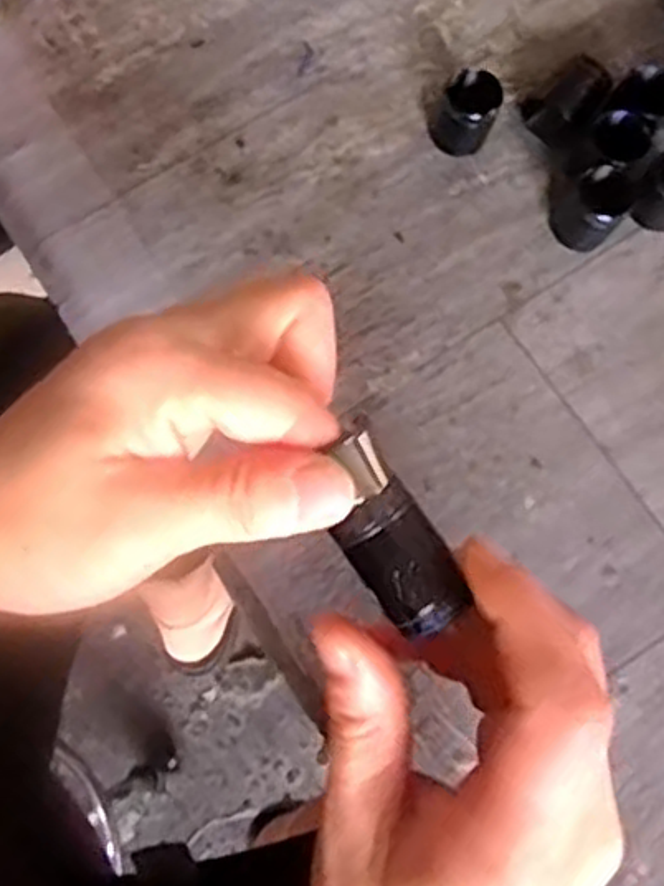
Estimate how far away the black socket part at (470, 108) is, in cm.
37.6
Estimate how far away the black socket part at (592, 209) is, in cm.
36.3
